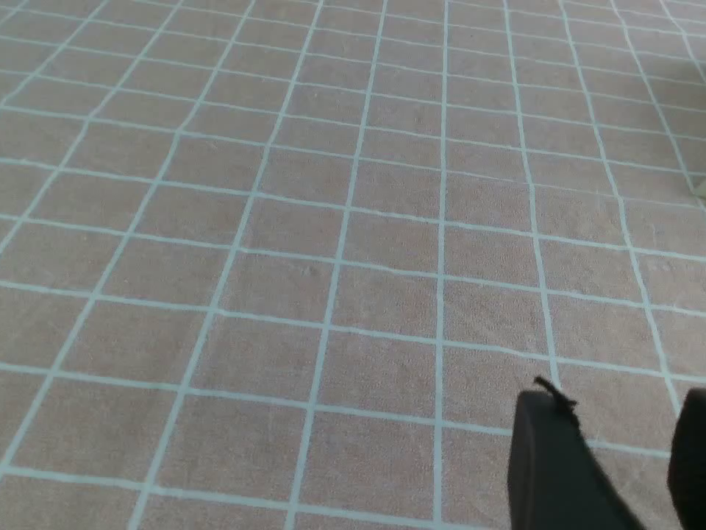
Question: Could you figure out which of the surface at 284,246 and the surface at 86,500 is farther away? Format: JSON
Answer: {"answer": "surface at 284,246"}

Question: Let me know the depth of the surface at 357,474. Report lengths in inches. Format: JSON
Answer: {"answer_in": 9.2}

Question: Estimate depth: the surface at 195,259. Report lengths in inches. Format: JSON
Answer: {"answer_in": 11.9}

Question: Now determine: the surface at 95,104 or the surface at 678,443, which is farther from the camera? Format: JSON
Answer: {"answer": "surface at 95,104"}

